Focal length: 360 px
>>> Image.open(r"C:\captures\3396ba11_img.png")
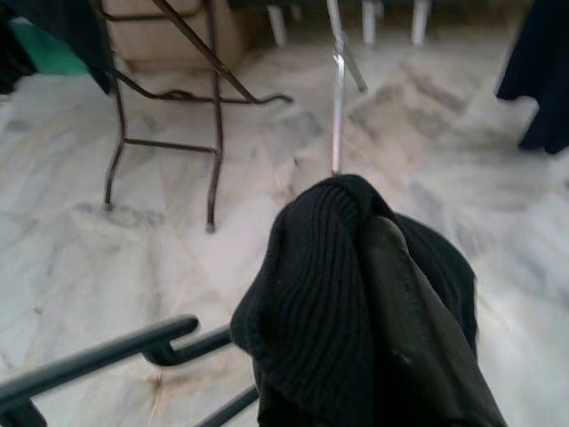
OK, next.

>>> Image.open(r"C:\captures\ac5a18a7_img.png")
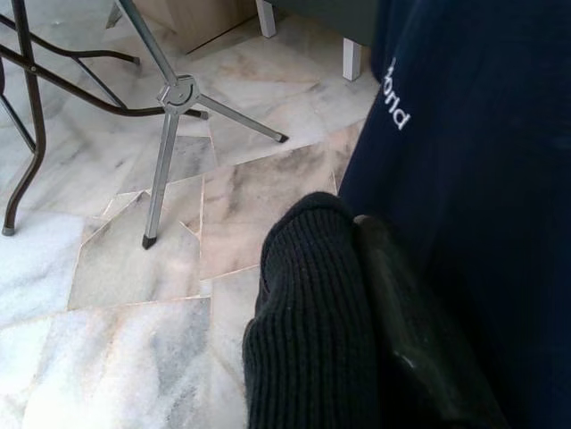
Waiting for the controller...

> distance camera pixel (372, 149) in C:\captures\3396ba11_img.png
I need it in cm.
The depth is 109.3 cm.
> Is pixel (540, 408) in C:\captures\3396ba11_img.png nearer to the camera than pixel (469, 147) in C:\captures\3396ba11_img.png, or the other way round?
The nearer one is pixel (540, 408) in C:\captures\3396ba11_img.png.
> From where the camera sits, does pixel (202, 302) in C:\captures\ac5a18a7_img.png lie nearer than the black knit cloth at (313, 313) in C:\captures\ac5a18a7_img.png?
No
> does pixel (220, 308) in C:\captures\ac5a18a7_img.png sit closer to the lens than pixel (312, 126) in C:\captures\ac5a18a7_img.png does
Yes
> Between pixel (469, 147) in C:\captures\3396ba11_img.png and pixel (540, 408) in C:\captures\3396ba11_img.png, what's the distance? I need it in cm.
About 66.1 cm.
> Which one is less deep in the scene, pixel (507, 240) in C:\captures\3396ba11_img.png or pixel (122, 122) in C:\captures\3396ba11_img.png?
The nearer one is pixel (507, 240) in C:\captures\3396ba11_img.png.
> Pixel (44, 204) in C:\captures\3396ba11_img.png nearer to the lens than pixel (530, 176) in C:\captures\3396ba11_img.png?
No
